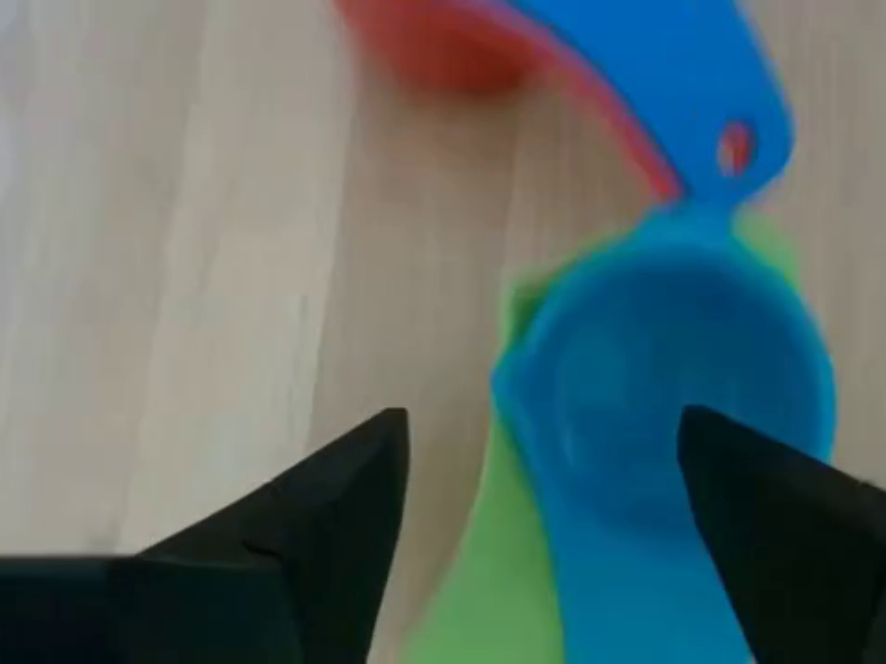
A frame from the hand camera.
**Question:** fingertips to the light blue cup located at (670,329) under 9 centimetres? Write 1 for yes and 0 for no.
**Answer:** 1

